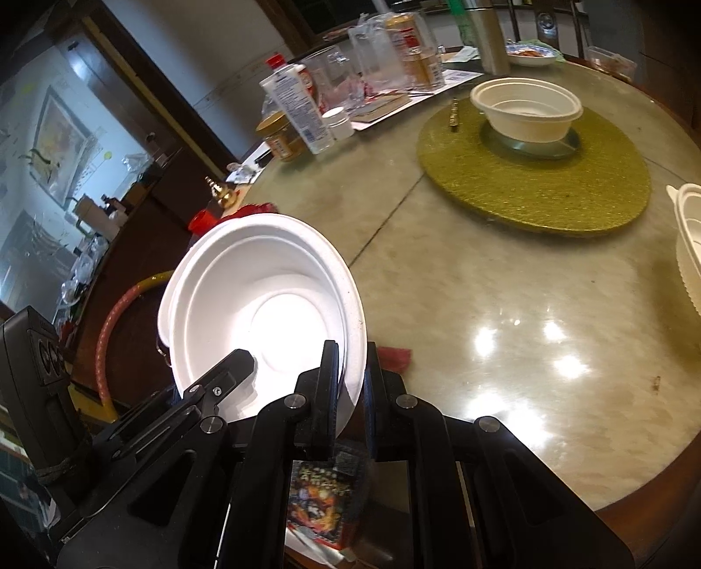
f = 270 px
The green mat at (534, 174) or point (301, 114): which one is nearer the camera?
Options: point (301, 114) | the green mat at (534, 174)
the green mat at (534, 174)
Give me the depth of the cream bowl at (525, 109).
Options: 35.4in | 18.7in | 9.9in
9.9in
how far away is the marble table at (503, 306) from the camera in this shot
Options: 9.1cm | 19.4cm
19.4cm
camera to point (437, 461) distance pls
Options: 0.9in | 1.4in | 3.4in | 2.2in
2.2in
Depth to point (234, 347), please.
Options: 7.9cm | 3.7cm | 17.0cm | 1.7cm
17.0cm
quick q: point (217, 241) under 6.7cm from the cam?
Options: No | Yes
No
